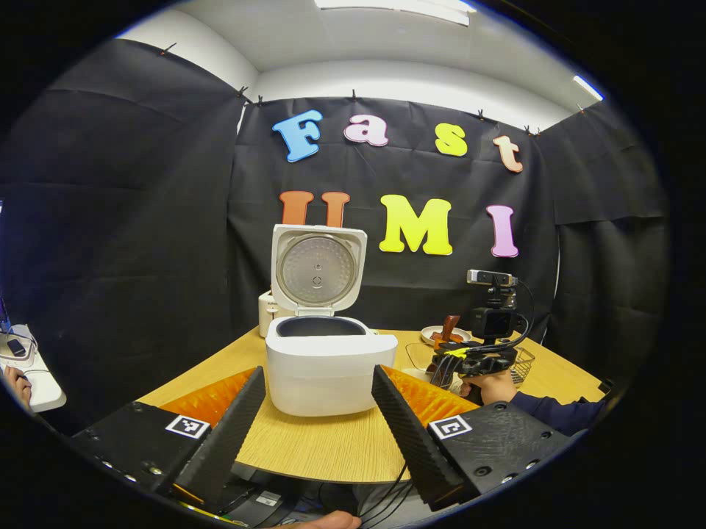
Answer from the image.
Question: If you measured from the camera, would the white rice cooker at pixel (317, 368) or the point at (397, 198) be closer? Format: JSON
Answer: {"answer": "white rice cooker at pixel (317, 368)"}

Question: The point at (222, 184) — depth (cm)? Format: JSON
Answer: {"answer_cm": 84.8}

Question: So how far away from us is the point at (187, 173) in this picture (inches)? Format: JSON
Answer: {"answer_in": 26.6}

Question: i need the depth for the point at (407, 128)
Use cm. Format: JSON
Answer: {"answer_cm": 95.3}

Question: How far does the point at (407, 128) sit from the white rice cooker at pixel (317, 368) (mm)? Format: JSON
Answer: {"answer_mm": 1183}

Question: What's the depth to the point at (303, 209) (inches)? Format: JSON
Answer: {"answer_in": 37.4}

